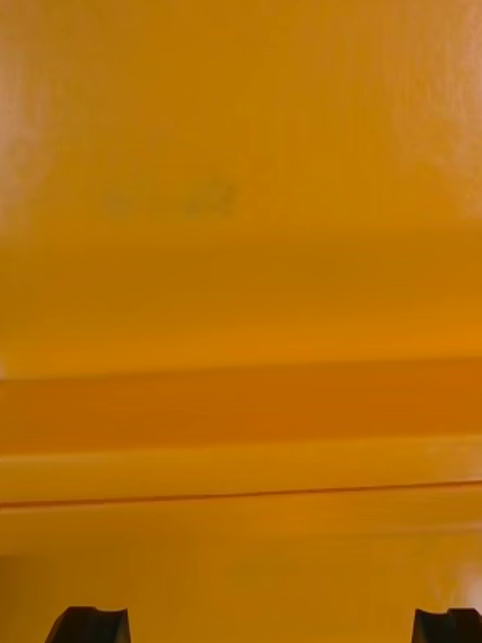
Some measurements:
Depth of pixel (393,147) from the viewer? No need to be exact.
22 cm
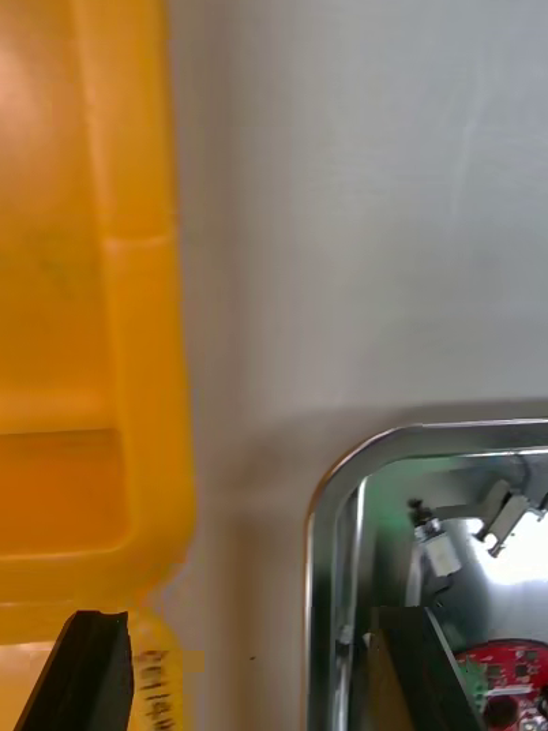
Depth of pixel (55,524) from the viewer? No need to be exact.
14 cm
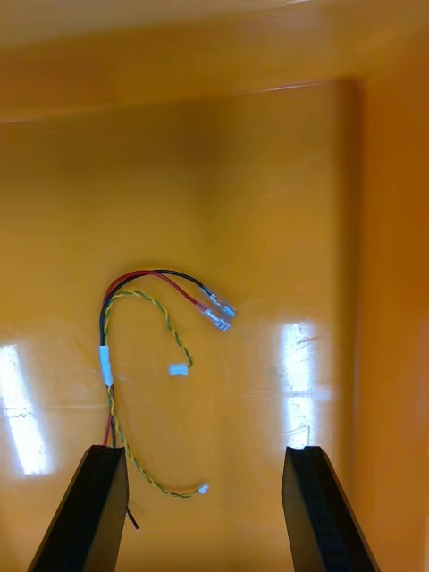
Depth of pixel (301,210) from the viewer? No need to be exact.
17 cm
